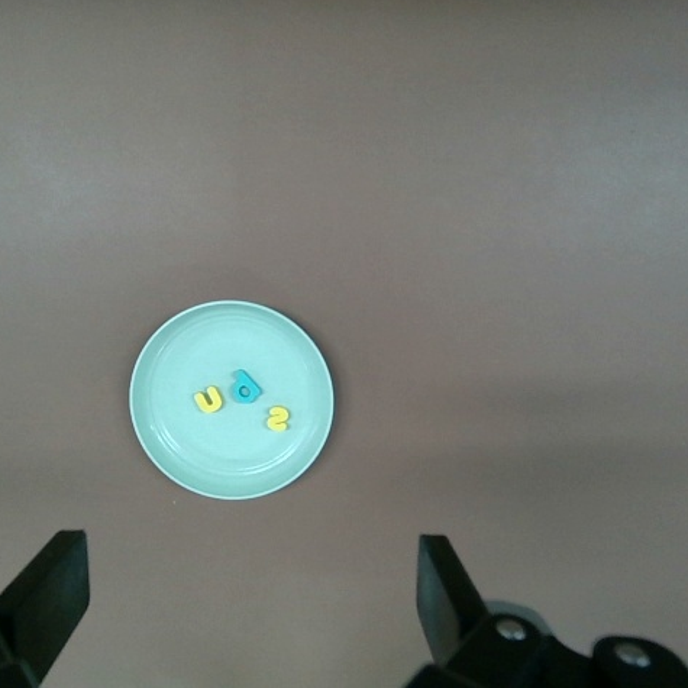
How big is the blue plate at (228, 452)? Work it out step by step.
Physical span ≈ 19.8 cm
Opposite edges: (131, 400), (332, 400)
Span in the image = 332 - 131 = 201 px
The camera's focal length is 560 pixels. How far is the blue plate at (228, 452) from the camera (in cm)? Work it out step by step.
Depth = focal length × physical span / span in the image = 560 × 19.8 / 201 = 55.2 cm
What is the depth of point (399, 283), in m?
0.552
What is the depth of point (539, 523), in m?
0.583
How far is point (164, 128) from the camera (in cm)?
53.6
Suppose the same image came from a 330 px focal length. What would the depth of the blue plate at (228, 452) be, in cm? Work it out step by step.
Depth = focal length × physical span / span in the image = 330 × 19.8 / 201 = 32.5 cm
